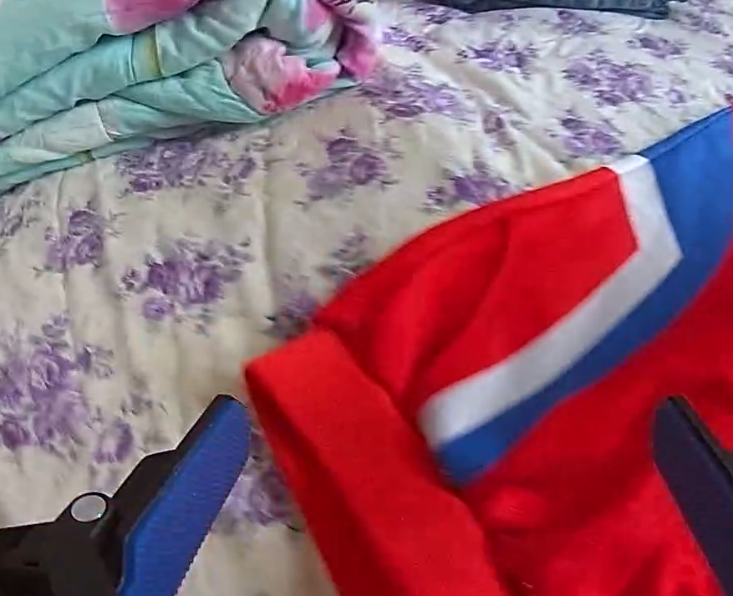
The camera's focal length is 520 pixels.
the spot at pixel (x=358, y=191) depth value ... 10.0in
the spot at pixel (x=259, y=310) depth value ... 8.9in
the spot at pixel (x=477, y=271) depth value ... 8.4in
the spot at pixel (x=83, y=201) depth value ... 10.7in
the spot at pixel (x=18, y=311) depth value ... 9.2in
